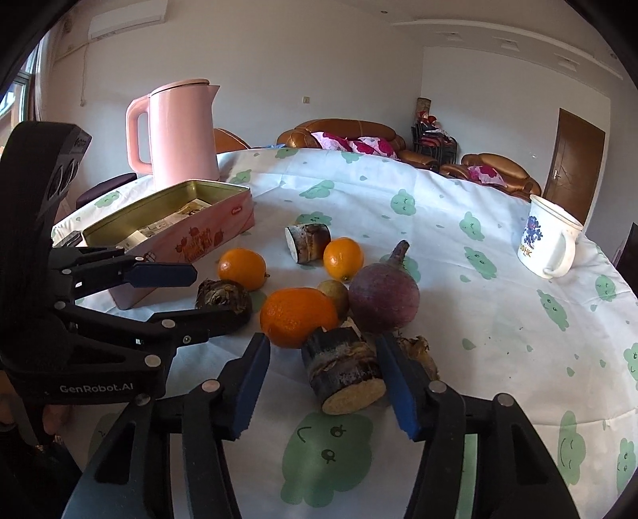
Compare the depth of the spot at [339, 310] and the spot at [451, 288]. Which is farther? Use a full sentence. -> Ranking the spot at [339, 310] and the spot at [451, 288] by depth, the farther comes out as the spot at [451, 288].
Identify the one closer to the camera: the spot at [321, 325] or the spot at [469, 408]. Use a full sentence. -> In this photo, of the spot at [321, 325] and the spot at [469, 408], the one closer to the camera is the spot at [469, 408].
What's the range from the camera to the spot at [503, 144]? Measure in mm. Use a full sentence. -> The depth of the spot at [503, 144] is 2688 mm.
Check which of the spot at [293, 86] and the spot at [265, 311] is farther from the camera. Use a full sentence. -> When the spot at [293, 86] and the spot at [265, 311] are compared by camera distance, the farther is the spot at [293, 86].
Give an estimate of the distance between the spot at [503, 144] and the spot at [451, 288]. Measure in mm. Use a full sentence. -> The spot at [451, 288] lies at a distance from the spot at [503, 144] of about 4269 mm.
